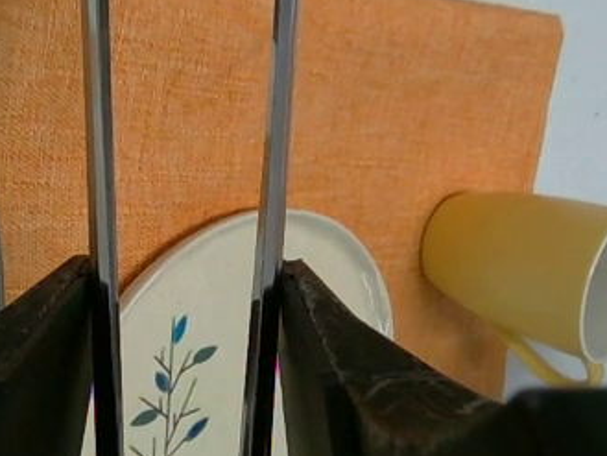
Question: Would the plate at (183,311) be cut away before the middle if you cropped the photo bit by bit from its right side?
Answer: No

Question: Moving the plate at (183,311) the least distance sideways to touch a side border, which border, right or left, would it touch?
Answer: Left

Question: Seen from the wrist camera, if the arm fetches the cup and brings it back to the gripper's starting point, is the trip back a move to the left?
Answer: Yes

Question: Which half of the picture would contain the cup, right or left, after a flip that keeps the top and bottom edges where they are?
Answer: Left

